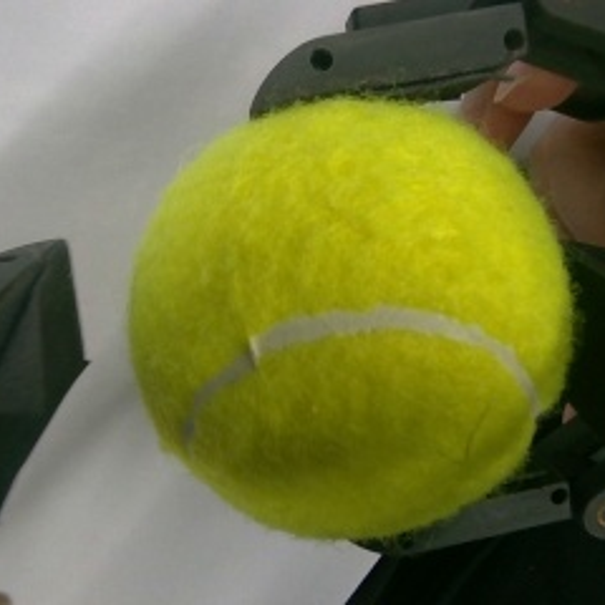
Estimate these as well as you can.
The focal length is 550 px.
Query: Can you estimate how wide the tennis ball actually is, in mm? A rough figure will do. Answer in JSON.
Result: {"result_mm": 53}
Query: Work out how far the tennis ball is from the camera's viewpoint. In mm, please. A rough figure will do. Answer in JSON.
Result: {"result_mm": 53}
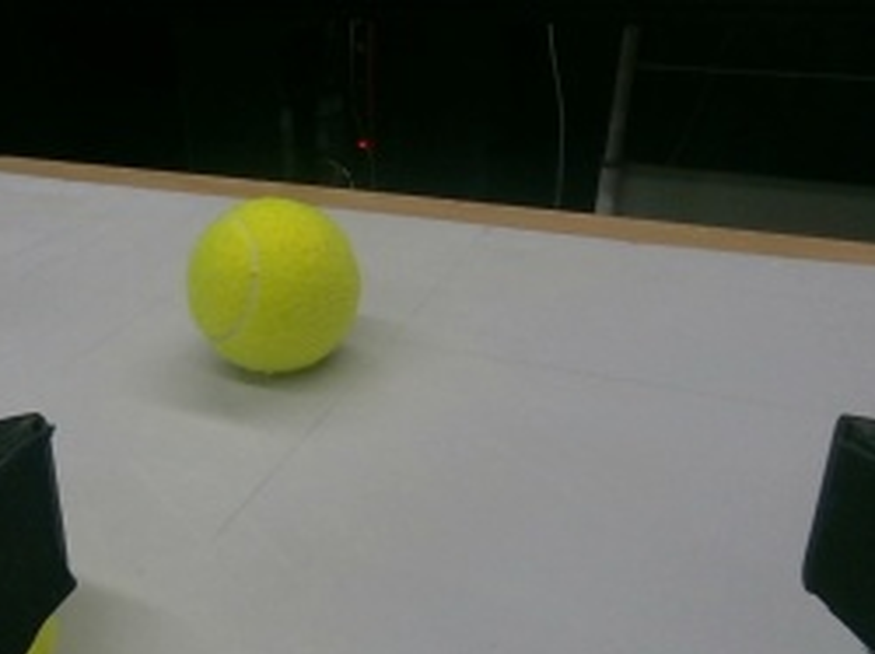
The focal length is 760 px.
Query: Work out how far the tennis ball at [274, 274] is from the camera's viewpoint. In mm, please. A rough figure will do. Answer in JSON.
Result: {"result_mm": 263}
